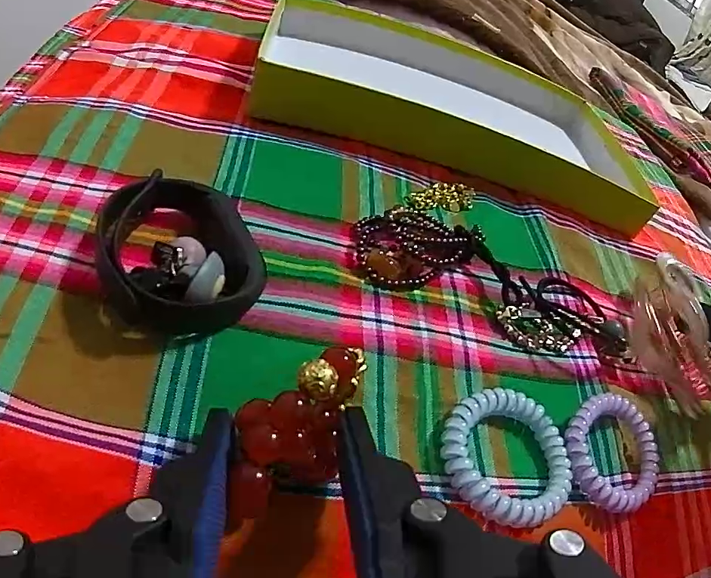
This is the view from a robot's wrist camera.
Input: What's the range from the camera to the spot at pixel column 123, row 237? Tell me briefly.
Output: 14.1 cm from the camera.
Input: I'd like the distance from the camera to the spot at pixel column 496, row 105. Tell me briefly.
Output: About 35.1 cm from the camera.
Input: please estimate depth for the spot at pixel column 30, row 31
Tell me briefly.
Output: It's roughly 63.0 cm from the lens.
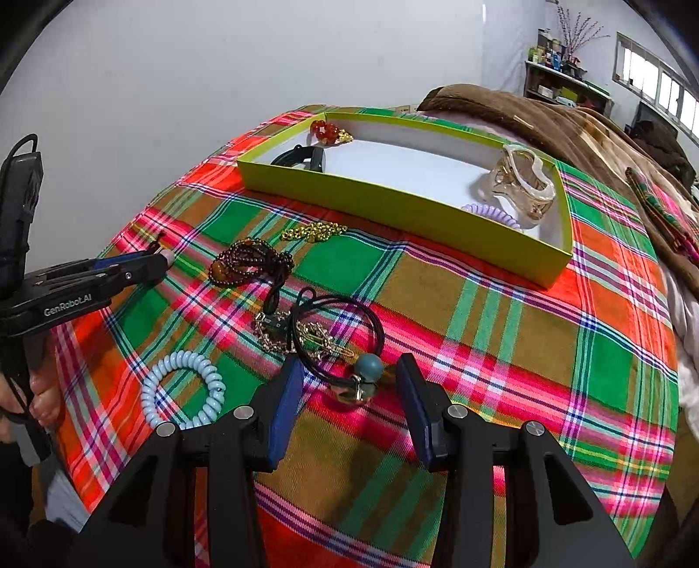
Input: What's the range from the camera to the spot at pixel column 506, row 364? Tell me briefly.
Output: 11.8 cm from the camera.
Input: I'd like the distance from the camera to the spot at pixel column 292, row 365. Tell me briefly.
Output: About 10.5 cm from the camera.
Input: please estimate depth for the spot at pixel column 338, row 305
Tell me briefly.
Output: It's roughly 14.8 cm from the lens.
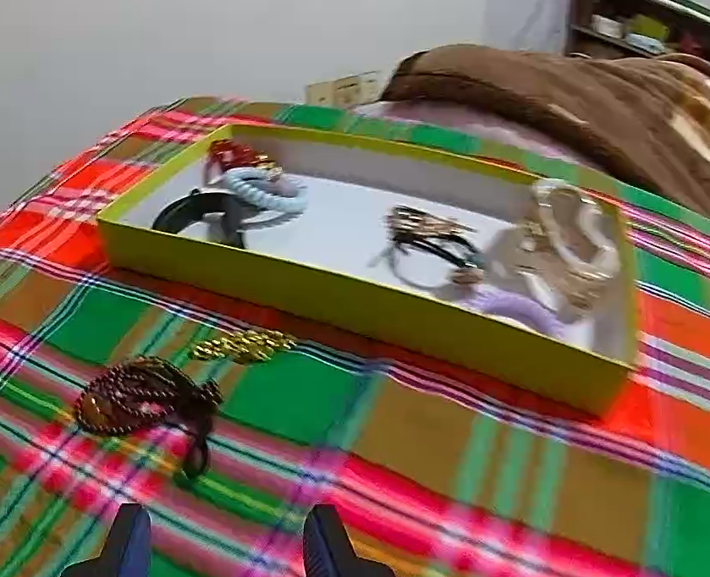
Input: What's the range from the camera to the spot at pixel column 82, row 71? Tell me briefly.
Output: 80.3 cm from the camera.
Input: I'd like the distance from the camera to the spot at pixel column 484, row 497. Tell me briefly.
Output: About 17.7 cm from the camera.
Input: please estimate depth for the spot at pixel column 136, row 80
Tell me briefly.
Output: It's roughly 89.4 cm from the lens.
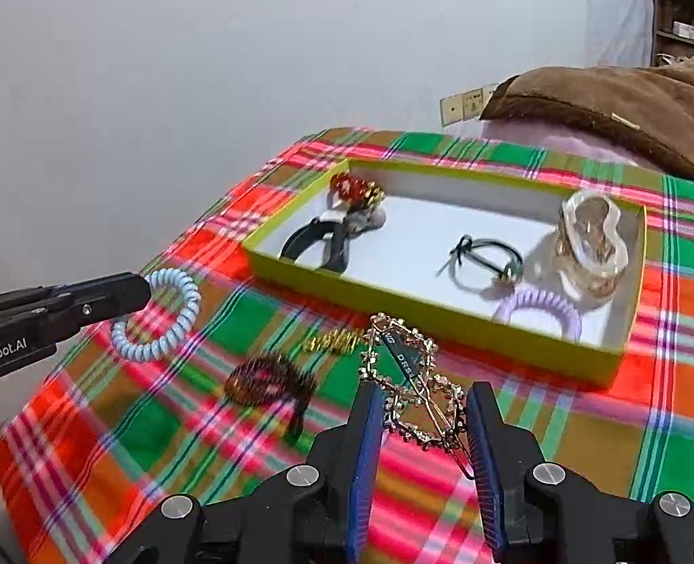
Input: What's the range from the camera to the spot at pixel column 143, row 245? Tell me briefly.
Output: 94.5 cm from the camera.
Input: I'd like the distance from the camera to the spot at pixel column 274, row 494. Tell me briefly.
Output: About 7.1 cm from the camera.
Input: please estimate depth for the spot at pixel column 527, row 463
Tell me briefly.
Output: It's roughly 7.5 cm from the lens.
